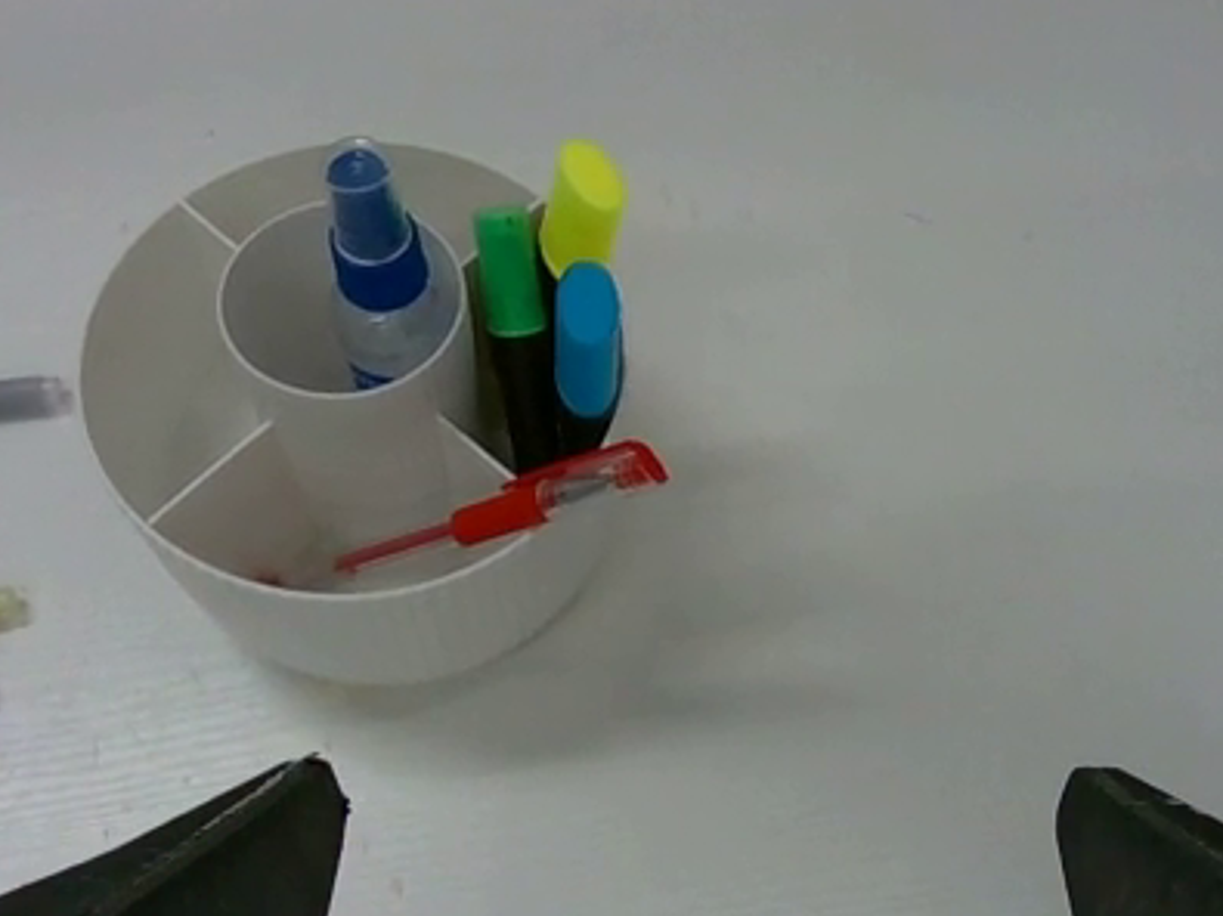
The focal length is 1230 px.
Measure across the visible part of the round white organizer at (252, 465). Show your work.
Real span ≈ 15.7 cm
Edge pixels: (273, 159), (396, 680)
Span in the image = √((396 - 273)² + (680 - 159)²) = 535 px
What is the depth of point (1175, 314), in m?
0.477
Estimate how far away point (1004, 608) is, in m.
0.423
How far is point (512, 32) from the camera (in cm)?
50.4
